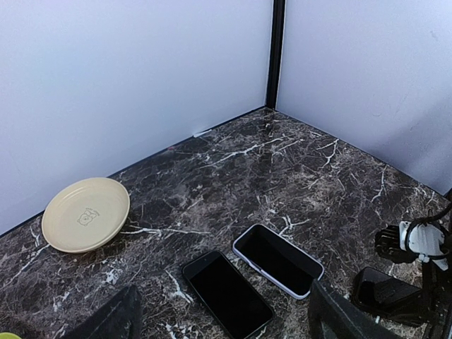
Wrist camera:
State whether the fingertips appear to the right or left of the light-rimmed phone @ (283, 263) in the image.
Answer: Left
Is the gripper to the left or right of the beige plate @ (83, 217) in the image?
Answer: Right
